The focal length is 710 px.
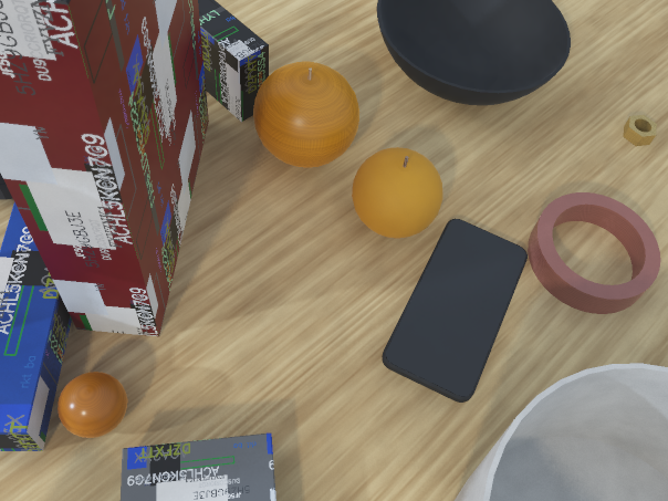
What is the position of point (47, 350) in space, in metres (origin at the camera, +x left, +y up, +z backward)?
(0.176, -0.061, -0.448)

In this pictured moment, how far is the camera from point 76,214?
0.377m

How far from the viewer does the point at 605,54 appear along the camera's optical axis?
70.3 cm

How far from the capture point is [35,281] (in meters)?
0.470

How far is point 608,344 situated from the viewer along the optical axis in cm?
52.2

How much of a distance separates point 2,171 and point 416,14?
44.7 centimetres

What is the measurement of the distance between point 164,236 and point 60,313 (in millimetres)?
82

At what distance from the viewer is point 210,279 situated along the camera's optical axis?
1.721 feet

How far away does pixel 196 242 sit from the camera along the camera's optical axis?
0.540 meters

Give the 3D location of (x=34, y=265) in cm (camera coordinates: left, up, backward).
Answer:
(19.4, -1.0, -47.6)

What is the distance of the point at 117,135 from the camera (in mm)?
344

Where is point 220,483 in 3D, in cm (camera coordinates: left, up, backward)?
(6.6, -13.6, -41.9)

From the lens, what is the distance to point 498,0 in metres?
0.682

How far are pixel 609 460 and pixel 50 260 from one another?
1.246ft

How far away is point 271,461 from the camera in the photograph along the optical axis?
42.8 centimetres
